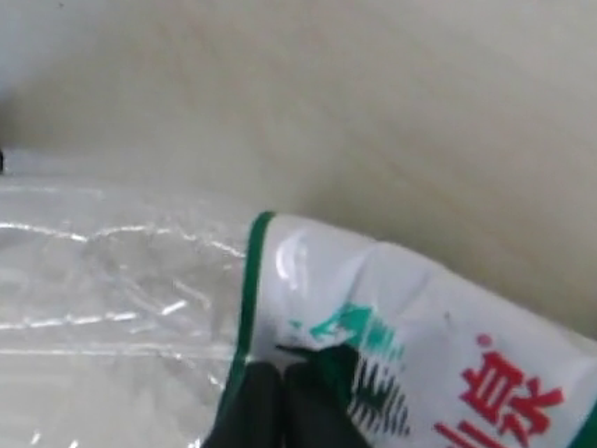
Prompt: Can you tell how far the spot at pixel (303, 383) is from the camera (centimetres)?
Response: Looks like 10.6 cm.

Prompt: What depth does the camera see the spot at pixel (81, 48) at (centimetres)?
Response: I'd say 12.8 cm.

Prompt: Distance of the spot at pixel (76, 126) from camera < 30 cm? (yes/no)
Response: yes

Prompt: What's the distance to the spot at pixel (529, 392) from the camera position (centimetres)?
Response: Approximately 9.9 cm.

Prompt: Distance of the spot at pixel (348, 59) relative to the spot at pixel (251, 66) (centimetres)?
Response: Roughly 1.7 cm in a straight line.

